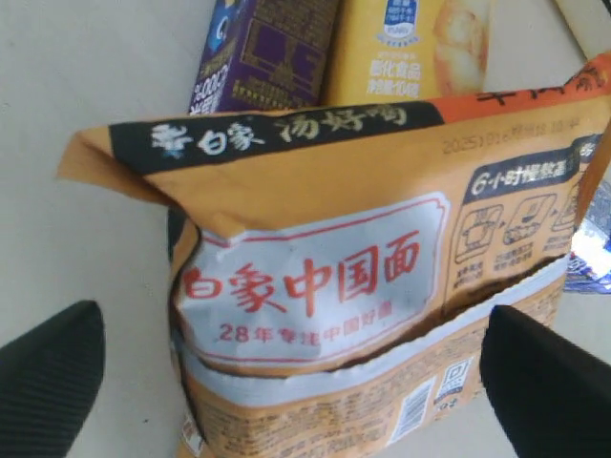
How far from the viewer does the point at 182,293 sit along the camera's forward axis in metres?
0.10

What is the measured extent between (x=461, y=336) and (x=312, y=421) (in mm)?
53

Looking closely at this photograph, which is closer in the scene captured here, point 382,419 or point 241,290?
point 241,290

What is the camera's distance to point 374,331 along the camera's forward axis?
0.12 m

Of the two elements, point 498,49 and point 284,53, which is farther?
point 498,49

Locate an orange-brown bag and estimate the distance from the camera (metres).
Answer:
(315, 239), 0.098 metres

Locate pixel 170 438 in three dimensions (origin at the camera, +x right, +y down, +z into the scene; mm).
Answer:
(-45, 78, 162)

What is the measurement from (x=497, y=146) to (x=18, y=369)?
0.11m

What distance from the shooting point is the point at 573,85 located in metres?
0.13

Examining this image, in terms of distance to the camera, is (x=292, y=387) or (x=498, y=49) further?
(x=498, y=49)

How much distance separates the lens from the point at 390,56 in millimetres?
153

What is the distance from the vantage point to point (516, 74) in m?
0.28

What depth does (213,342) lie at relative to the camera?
108mm

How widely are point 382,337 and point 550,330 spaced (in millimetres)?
38

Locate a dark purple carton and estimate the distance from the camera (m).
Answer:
[263,52], 0.140 m

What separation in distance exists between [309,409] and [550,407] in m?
0.06

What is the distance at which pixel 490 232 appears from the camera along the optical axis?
132 mm

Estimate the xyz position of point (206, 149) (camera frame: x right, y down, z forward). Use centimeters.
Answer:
(-1.9, -1.2, 9.4)

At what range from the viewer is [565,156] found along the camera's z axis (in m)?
0.13
